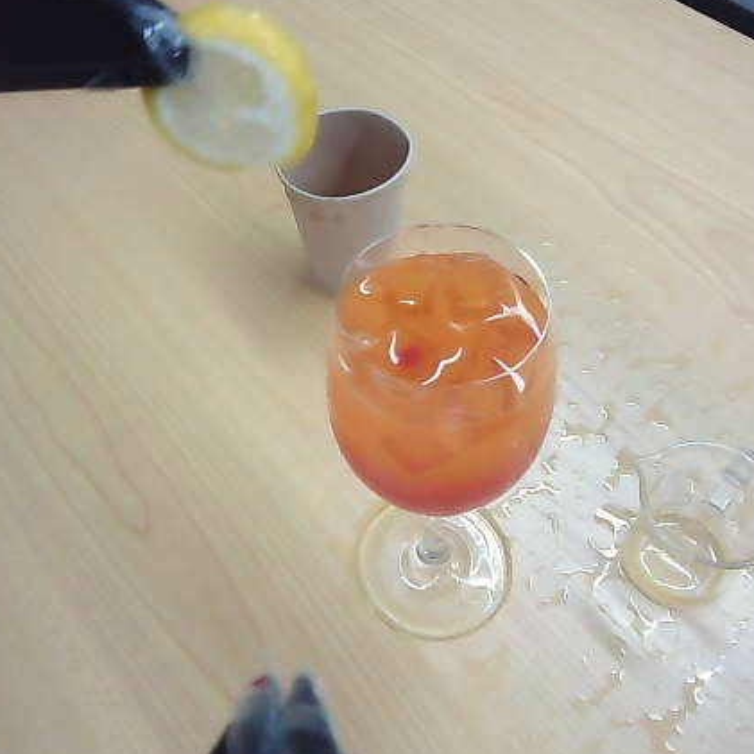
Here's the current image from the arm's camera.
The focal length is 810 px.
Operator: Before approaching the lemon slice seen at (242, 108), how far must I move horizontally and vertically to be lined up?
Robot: left 2.4 cm / up 3.2 cm
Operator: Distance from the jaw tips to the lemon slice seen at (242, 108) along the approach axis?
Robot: around 14.5 cm
